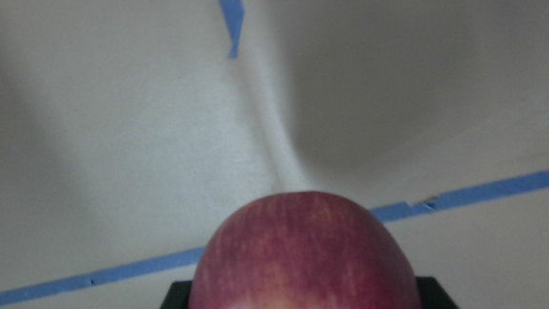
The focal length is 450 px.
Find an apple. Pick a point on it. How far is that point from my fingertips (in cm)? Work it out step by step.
Where the fingertips would meet: pixel (301, 296), depth ~ 16.0 cm
Apple: pixel (303, 284), depth ~ 12.6 cm
Ahead = object depth - fingertip depth = 12.6 - 16.0 = -3.4 cm
Right of the fingertips ~ -0.2 cm
Down from the fingertips ~ -1.6 cm
Distance = sqrt(ahead**2 + right**2 + down**2) = sqrt((-3.4)**2 + (-0.2)**2 + (-1.6)**2) = 3.8 cm
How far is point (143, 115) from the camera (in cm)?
22.5
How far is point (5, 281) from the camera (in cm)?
27.9
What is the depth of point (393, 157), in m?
0.215
